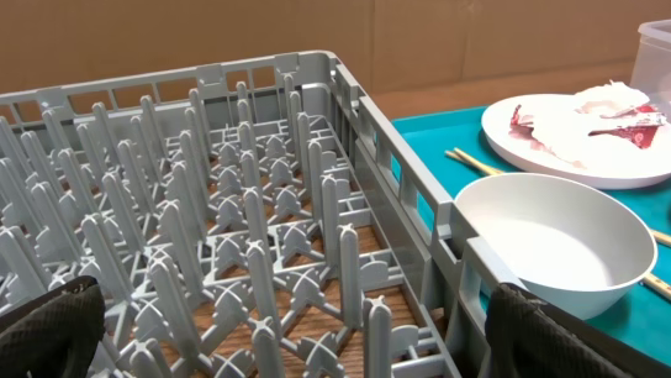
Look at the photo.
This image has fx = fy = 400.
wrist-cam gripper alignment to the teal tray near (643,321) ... Right 22.2cm and down 13.3cm.
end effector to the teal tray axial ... 11.1cm.
